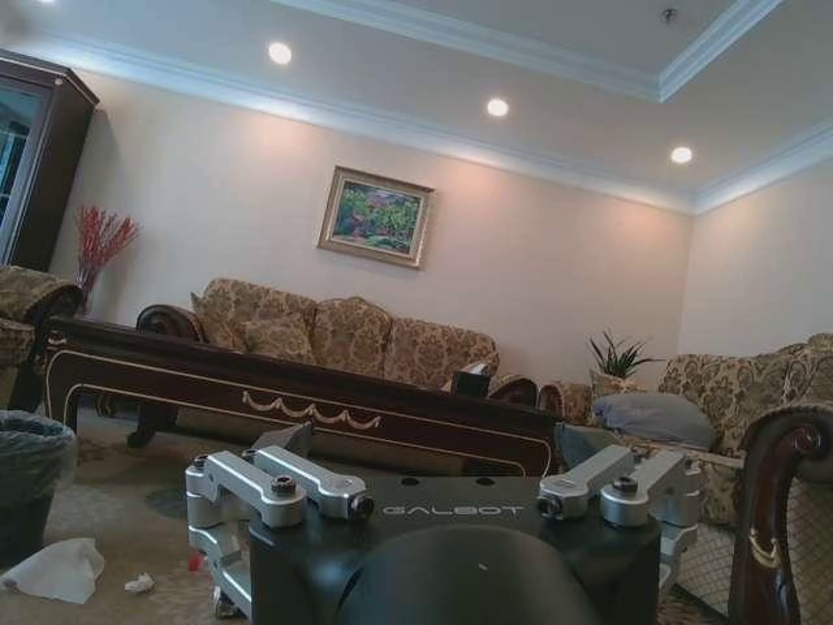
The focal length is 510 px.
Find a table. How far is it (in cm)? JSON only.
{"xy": [301, 405], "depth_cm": 157.9}
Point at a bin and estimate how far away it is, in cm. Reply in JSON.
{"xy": [29, 483], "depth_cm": 95.2}
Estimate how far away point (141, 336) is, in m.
1.495
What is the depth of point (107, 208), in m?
3.431
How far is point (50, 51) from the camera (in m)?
3.476
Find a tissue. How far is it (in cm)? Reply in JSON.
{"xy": [56, 568], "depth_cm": 93.5}
